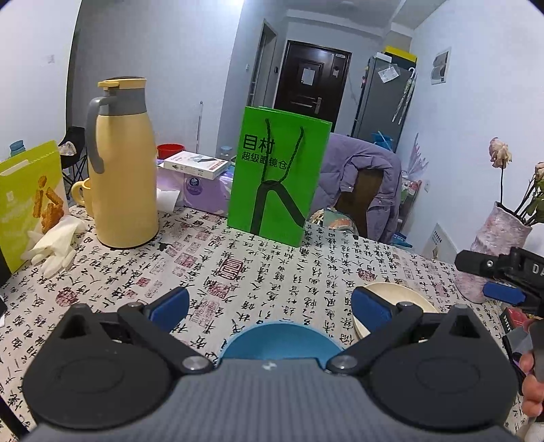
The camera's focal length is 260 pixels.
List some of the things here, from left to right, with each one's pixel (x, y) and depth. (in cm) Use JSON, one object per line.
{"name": "yellow mug", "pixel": [81, 192], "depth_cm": 51.6}
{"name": "yellow thermos jug", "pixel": [121, 147], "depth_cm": 34.7}
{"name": "red bowl", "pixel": [165, 151], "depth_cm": 266.6}
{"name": "white box", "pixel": [199, 165], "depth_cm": 54.9}
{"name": "purple tissue pack", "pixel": [213, 196], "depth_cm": 58.5}
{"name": "blue bowl", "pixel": [274, 340], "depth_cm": 28.2}
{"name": "green paper bag", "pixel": [280, 154], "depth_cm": 48.2}
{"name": "purple jacket", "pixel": [344, 155], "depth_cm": 110.3}
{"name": "beige plate", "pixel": [394, 293], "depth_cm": 45.0}

